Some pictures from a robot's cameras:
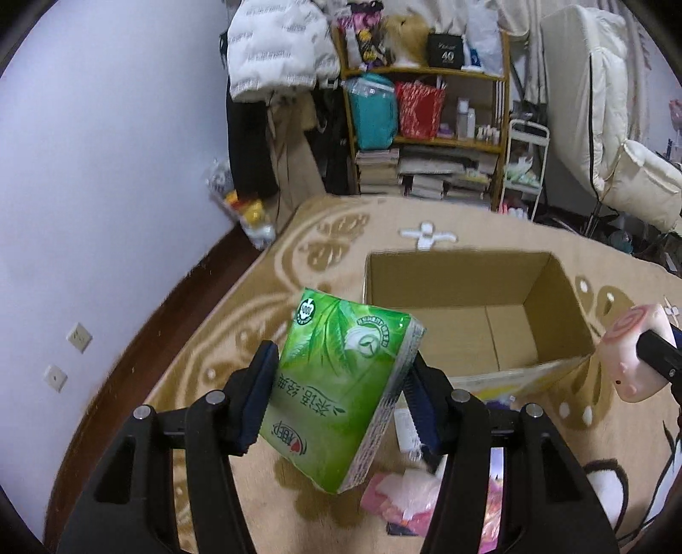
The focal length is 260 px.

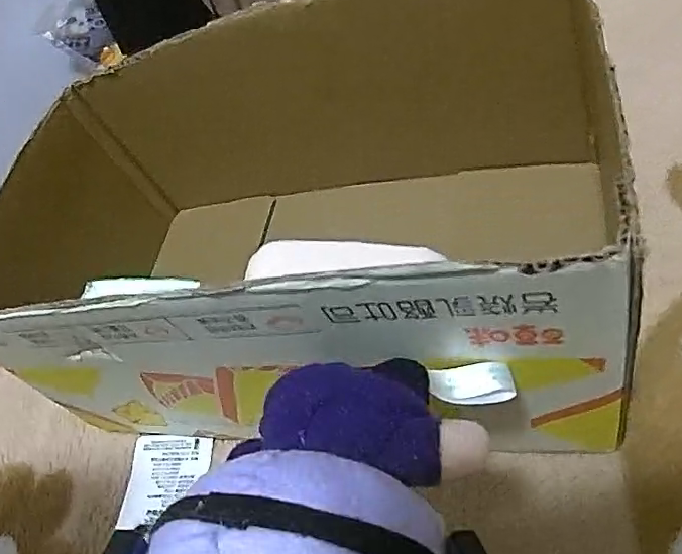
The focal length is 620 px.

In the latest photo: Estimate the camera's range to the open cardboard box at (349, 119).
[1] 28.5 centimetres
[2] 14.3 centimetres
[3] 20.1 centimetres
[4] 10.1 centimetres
[1]

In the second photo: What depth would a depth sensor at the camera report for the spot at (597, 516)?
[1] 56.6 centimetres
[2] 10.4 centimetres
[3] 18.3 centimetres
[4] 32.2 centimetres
[3]

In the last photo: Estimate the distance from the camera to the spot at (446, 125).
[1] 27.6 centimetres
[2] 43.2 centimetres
[1]

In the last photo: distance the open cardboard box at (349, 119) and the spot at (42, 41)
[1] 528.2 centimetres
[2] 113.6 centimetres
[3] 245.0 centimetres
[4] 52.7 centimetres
[2]

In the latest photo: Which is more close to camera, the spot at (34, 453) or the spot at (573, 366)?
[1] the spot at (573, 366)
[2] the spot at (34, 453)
[1]

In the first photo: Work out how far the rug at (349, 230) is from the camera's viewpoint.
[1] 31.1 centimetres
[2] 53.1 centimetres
[2]

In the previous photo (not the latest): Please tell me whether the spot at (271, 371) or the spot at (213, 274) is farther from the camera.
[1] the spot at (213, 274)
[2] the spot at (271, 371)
[1]

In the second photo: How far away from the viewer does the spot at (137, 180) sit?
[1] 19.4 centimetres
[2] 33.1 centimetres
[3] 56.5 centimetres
[2]

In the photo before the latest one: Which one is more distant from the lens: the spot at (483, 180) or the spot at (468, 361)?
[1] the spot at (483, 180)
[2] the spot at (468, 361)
[1]

